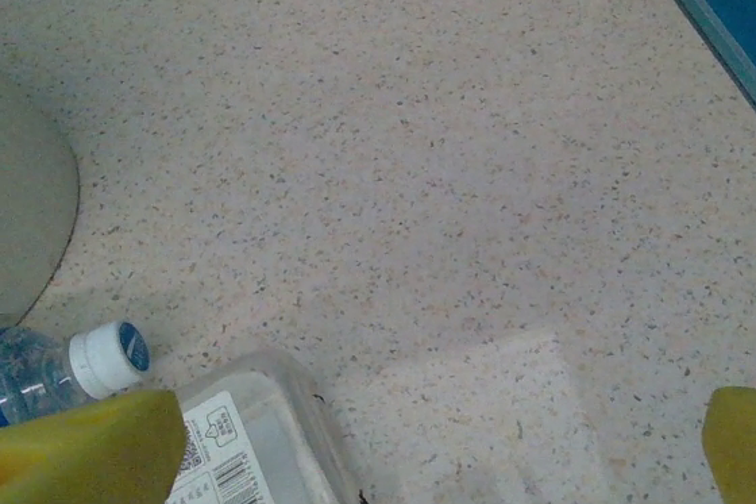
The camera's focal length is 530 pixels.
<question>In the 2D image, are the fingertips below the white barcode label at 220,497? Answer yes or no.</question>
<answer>No.</answer>
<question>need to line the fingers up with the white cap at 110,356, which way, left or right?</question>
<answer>Left, no doubt.</answer>
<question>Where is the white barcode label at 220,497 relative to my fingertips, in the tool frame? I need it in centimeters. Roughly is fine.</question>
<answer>You'd move 8 cm left, 10 cm down and 6 cm forward.</answer>
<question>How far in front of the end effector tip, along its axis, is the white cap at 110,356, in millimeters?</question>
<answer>109 mm more.</answer>
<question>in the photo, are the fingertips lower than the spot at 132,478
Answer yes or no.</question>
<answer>No.</answer>
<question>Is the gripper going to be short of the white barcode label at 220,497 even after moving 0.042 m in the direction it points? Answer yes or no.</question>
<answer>yes</answer>
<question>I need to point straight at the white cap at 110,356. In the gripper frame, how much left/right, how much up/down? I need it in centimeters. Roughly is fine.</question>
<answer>To line the gripper up with the white cap at 110,356 in its own frame, it should move 14 cm left and 8 cm down.</answer>
